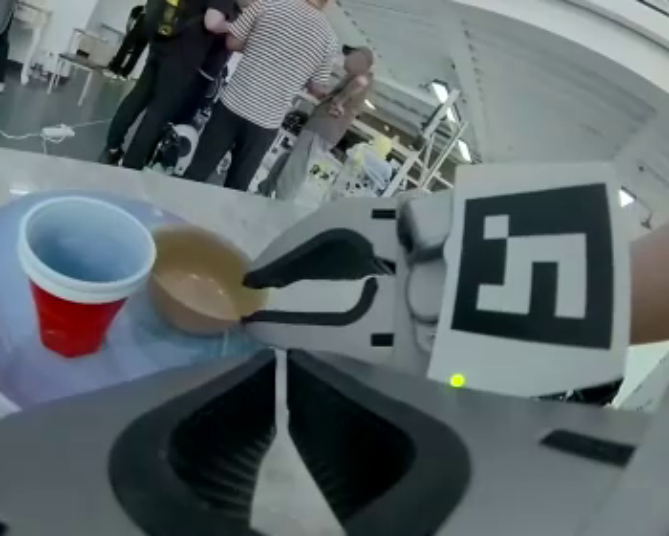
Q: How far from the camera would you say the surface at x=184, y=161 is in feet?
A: Around 6.1 ft
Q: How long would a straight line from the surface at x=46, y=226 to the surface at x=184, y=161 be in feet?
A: Around 6.9 ft
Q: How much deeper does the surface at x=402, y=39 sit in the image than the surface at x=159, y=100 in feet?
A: Around 6.1 ft
